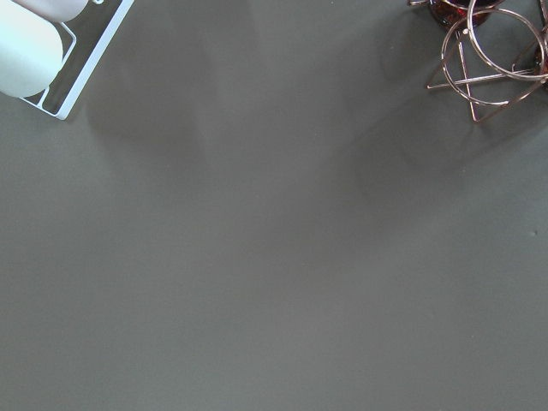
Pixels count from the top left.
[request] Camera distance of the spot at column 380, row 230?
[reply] I'd say 15.4 inches.
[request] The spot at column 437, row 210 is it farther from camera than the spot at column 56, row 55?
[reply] yes
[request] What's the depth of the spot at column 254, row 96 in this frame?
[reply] It's roughly 16.3 inches from the lens.
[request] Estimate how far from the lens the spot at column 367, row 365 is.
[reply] Estimated at 15.0 inches.
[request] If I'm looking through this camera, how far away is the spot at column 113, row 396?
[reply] Its depth is about 15.7 inches.
